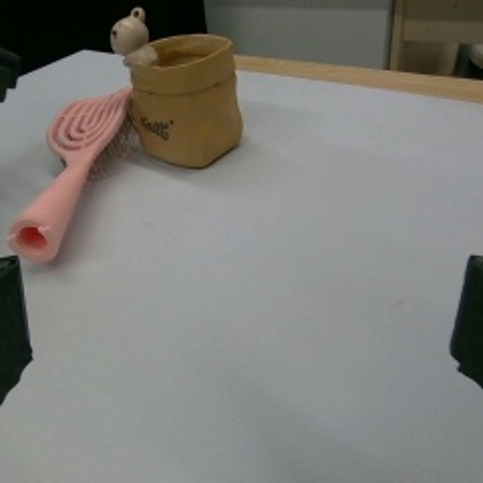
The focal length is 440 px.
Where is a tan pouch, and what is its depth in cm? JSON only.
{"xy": [186, 111], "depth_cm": 29.9}
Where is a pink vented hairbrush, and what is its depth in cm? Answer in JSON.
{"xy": [91, 129], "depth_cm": 34.0}
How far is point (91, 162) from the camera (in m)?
0.319
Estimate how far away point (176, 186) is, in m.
0.314
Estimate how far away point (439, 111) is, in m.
0.336
